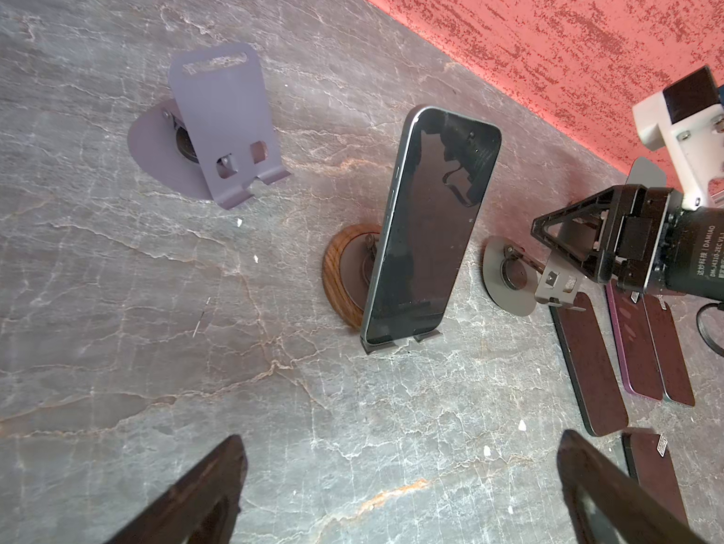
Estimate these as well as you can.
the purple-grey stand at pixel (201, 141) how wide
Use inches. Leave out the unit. 3.9
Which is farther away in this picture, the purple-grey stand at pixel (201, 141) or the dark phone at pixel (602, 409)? dark phone
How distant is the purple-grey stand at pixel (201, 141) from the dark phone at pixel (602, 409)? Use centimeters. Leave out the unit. 42.7
